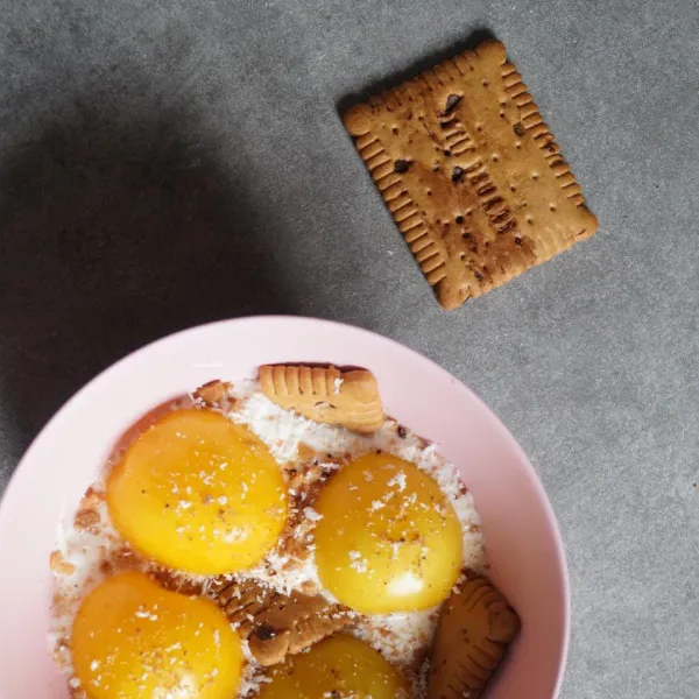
Ignore everything else; how wide is the biscuit at (x=471, y=174)? Use cm. 5.4 cm
In the actual world, the biscuit at (x=471, y=174) is how far from the broken biscuit piece at (x=467, y=648)? Use cm. 14.6 cm
How far does the camera sit from the broken biscuit piece at (x=467, y=648)? Use cm. 32.1 cm
